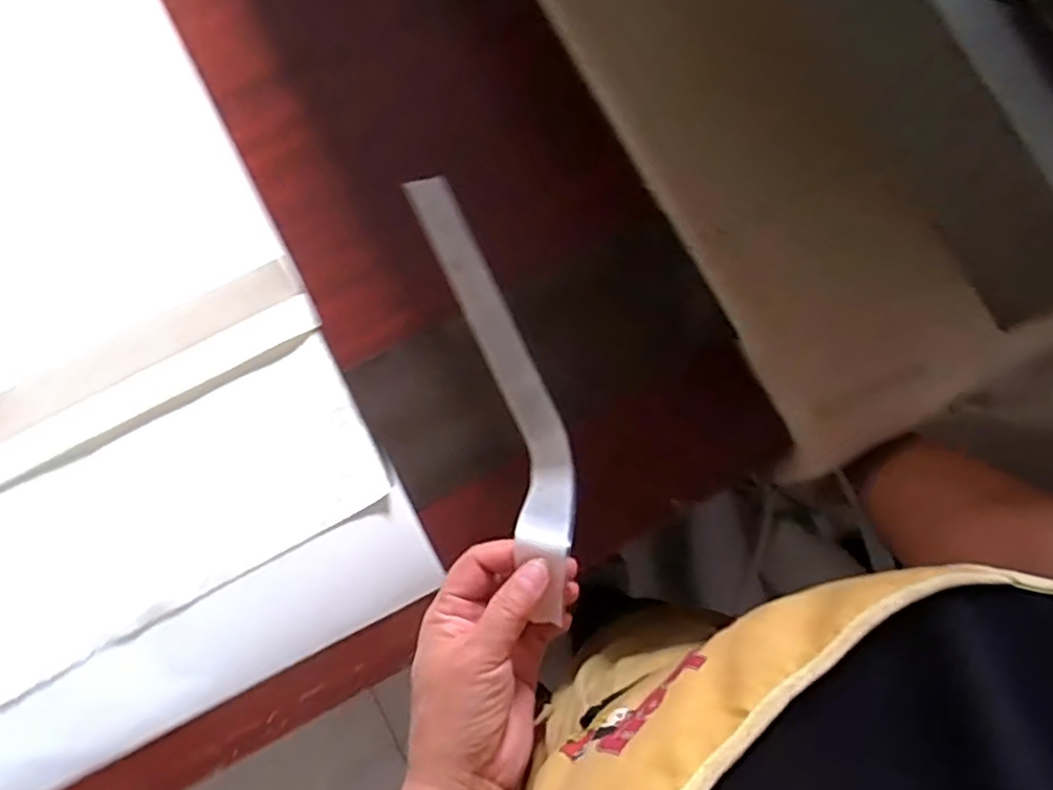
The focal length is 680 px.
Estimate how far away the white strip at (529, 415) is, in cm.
50.0
